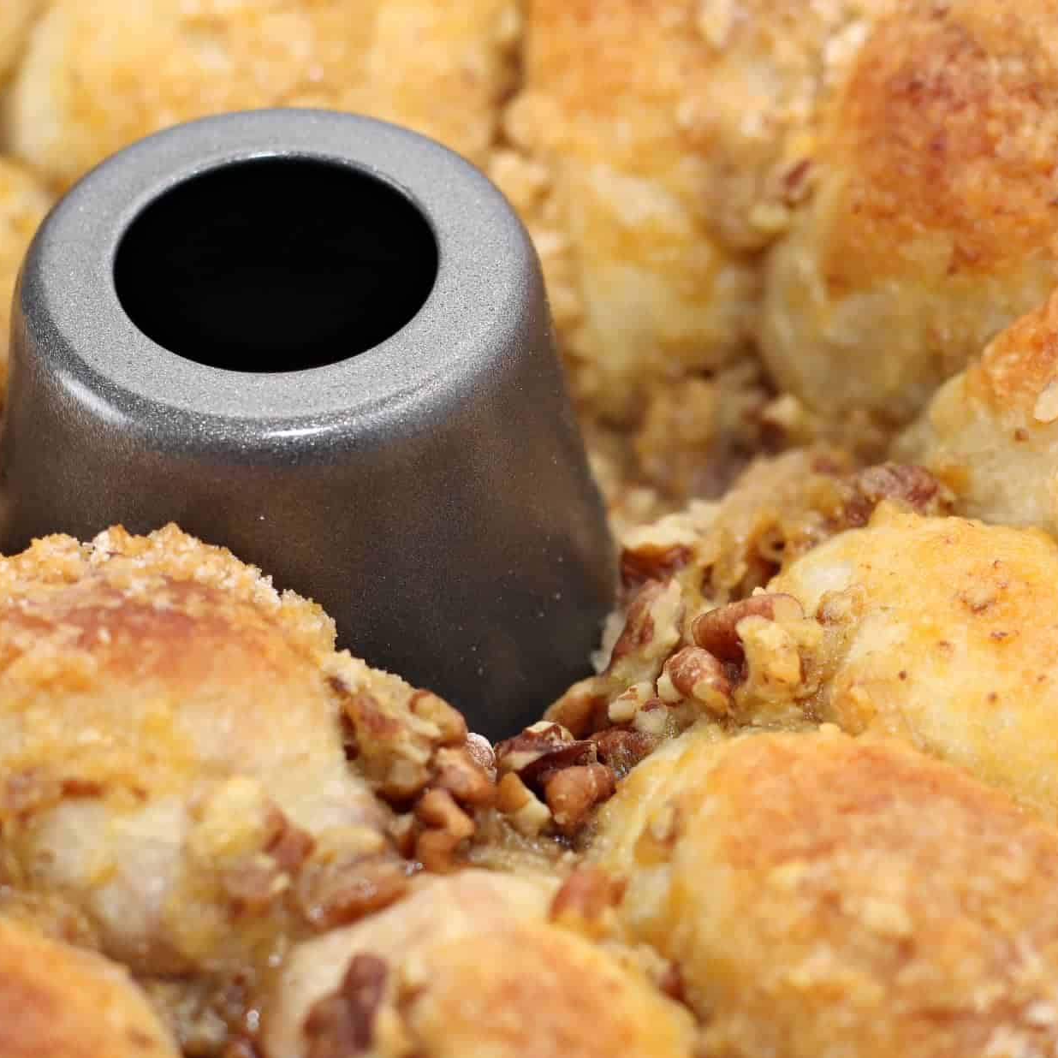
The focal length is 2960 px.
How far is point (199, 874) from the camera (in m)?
0.234
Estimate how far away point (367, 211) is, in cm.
28.7
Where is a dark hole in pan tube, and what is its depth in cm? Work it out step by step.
Location: (276, 264)
Opposite edges: (116, 276), (436, 253)
Apparent size = √((436 − 116)² + (276 − 253)²) = 321 px
Physical size ≈ 3.1 cm
Distance = focal length × physical size ÷ apparent size = 2960 × 3.1 ÷ 321 = 28.6 cm
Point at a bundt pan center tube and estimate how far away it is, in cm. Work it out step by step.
Location: (317, 395)
Opposite edges: (67, 199), (602, 617)
Apparent size = √((602 − 67)² + (617 − 199)²) = 679 px
Physical size ≈ 6.3 cm
Distance = focal length × physical size ÷ apparent size = 2960 × 6.3 ÷ 679 = 27.5 cm
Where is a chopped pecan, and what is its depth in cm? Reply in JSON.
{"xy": [355, 1043], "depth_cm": 22.3}
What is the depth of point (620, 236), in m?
0.304
